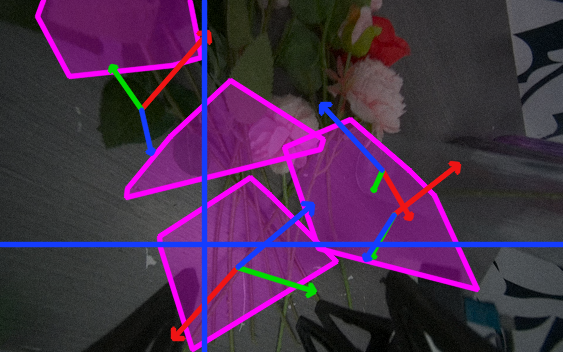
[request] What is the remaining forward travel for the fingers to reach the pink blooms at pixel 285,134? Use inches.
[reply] About 4 inches.
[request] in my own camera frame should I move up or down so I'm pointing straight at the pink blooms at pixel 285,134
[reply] Nudge it up.
